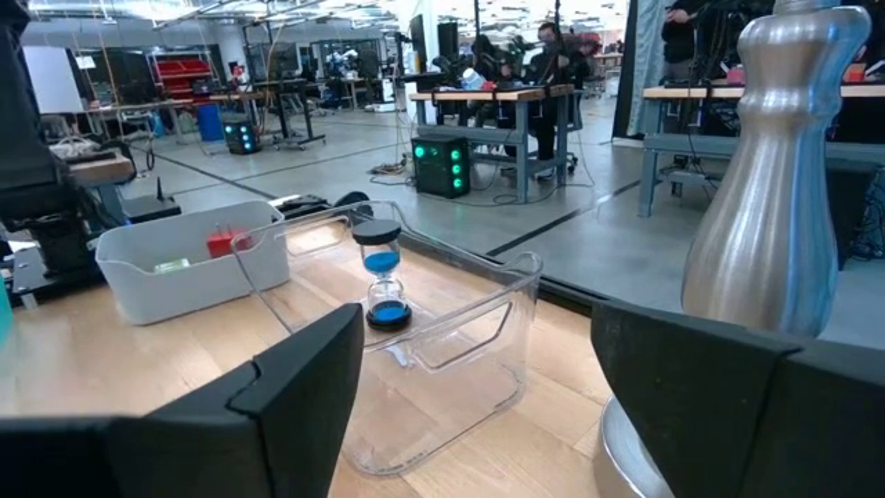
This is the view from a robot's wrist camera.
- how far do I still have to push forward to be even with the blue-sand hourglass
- Approximately 28.7 centimeters.
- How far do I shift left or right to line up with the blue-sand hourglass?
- 6.9 centimeters to the left, roughly.
